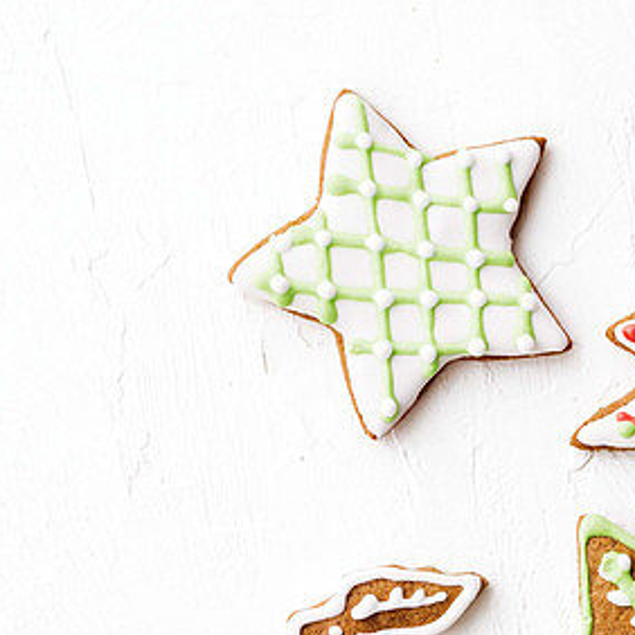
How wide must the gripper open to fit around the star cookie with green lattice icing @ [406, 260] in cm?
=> about 6.8 cm
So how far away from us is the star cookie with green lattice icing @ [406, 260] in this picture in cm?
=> about 61.2 cm
